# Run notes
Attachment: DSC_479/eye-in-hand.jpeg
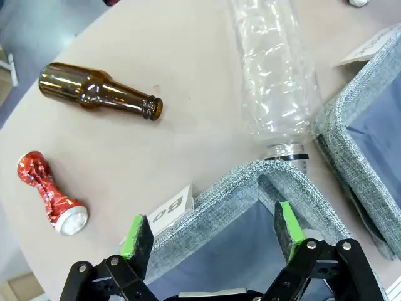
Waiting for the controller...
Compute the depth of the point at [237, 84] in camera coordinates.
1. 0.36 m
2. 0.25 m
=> 2.
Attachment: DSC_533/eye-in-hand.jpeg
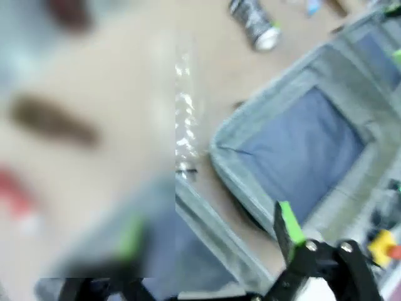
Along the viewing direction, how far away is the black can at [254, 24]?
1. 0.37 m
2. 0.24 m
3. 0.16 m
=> 1.
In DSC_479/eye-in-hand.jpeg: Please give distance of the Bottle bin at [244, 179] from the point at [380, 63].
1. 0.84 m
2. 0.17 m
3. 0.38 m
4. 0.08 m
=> 2.
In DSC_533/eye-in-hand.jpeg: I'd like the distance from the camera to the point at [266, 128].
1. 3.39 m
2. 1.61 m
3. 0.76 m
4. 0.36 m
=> 4.
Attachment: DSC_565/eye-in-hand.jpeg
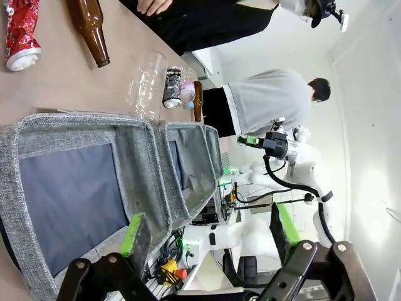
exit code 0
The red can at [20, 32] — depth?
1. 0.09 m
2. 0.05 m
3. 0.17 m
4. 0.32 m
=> 3.
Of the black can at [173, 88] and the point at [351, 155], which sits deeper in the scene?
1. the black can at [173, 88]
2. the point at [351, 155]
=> 2.
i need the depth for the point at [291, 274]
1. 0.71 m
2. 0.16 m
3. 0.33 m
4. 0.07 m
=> 4.
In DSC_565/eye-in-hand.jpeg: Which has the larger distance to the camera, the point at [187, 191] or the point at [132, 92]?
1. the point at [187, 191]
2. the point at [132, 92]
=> 1.
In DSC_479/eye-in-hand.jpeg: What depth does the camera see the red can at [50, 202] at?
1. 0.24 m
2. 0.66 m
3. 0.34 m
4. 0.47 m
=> 1.
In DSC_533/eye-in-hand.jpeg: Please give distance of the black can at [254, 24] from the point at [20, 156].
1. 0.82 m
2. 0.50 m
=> 2.
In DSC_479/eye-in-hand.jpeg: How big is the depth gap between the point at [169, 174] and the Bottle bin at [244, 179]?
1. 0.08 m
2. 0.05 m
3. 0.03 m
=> 1.
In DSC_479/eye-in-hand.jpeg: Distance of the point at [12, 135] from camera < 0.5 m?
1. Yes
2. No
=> 1.
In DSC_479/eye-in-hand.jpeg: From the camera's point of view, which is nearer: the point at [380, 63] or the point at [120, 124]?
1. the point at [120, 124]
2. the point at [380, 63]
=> 2.
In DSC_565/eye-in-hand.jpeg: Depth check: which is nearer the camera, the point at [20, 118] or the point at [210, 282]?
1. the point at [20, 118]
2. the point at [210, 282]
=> 1.
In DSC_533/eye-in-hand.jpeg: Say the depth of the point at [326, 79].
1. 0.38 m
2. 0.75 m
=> 1.
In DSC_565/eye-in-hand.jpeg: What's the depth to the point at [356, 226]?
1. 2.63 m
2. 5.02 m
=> 1.
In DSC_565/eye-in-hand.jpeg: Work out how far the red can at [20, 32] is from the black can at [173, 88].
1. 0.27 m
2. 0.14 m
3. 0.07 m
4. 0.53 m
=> 4.
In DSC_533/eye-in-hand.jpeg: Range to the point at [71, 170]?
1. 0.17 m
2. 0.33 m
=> 2.
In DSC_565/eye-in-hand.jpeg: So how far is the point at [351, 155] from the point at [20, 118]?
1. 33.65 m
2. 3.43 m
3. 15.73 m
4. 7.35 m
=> 2.
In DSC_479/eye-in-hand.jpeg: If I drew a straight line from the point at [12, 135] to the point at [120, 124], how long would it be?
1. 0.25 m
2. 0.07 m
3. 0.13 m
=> 1.
